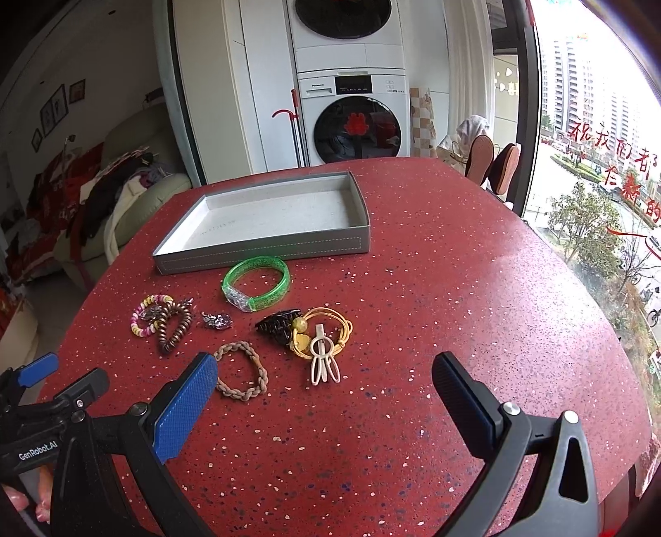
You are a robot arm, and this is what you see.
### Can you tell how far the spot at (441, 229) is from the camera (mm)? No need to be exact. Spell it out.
three hundred twenty millimetres

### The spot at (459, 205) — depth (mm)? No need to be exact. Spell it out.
three hundred seventy millimetres

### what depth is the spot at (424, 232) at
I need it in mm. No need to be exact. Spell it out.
three hundred eighteen millimetres

